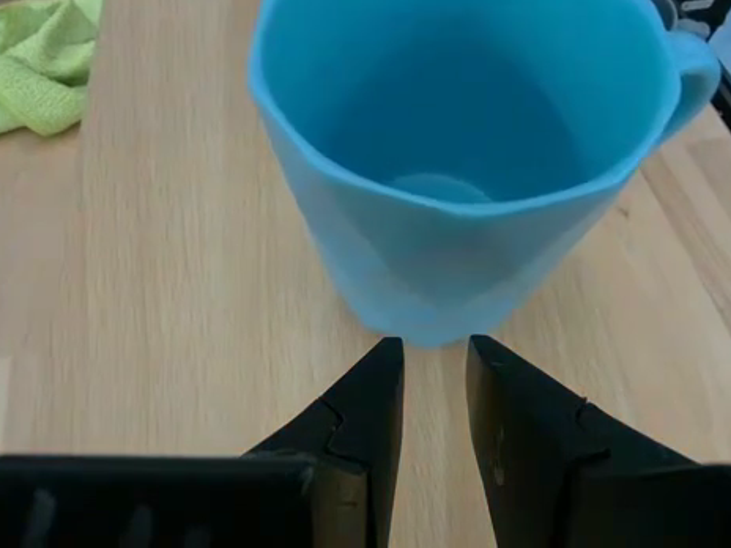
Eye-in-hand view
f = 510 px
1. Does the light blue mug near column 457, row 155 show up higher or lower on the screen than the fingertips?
Higher
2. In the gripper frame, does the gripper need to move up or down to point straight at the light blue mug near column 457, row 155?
Up
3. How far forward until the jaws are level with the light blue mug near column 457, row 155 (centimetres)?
8 cm
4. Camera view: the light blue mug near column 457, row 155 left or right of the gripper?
Right
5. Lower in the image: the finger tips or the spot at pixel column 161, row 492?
The spot at pixel column 161, row 492
